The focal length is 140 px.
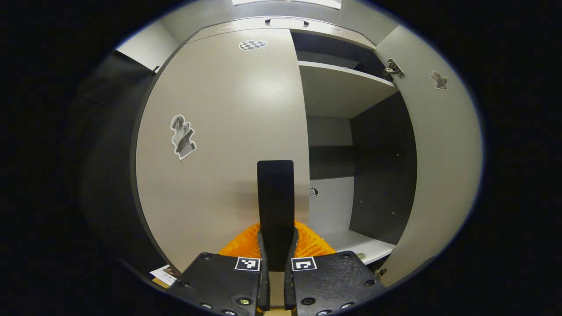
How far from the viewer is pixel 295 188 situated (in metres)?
0.138

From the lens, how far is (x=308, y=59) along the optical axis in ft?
0.923

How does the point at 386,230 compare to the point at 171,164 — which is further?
the point at 386,230

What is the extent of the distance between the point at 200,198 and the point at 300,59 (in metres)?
0.412

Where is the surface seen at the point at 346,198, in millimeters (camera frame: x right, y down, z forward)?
(237, 157, 446)

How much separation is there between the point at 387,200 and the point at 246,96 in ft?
1.256

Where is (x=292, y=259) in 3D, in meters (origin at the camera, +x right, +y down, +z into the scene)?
(0.008, 0.070, 0.066)

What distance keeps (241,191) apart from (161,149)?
122 mm

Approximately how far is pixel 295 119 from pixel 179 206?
180 mm

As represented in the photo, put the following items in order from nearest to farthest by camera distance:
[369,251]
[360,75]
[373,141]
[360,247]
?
1. [360,75]
2. [369,251]
3. [360,247]
4. [373,141]

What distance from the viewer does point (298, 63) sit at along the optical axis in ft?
0.490

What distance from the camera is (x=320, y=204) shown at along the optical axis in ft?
1.456

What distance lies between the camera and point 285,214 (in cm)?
10.8

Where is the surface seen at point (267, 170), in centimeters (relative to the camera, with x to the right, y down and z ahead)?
(-1.0, 0.9, 10.9)

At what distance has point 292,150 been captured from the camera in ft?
0.461

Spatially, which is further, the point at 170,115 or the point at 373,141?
the point at 373,141

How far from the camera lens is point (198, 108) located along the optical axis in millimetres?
137

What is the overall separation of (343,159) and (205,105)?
1.425 feet

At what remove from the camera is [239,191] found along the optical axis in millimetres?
136

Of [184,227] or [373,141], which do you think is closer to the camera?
[184,227]

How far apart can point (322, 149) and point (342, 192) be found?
0.186m

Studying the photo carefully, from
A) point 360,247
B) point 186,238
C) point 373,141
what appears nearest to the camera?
point 186,238

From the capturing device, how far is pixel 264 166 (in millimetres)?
109
